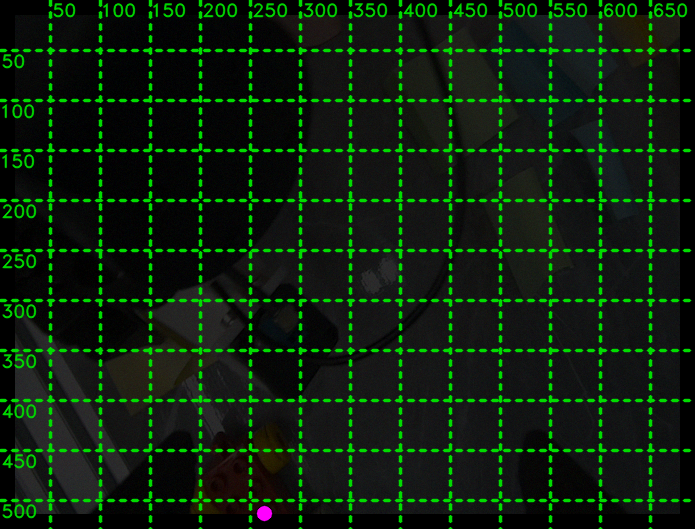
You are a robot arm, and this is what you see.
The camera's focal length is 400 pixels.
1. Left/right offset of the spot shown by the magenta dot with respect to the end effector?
Close to 59 mm to the left.
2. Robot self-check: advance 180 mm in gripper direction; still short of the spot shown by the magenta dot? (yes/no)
No.
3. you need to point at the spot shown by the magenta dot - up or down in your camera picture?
It has to go down to point at the spot shown by the magenta dot.
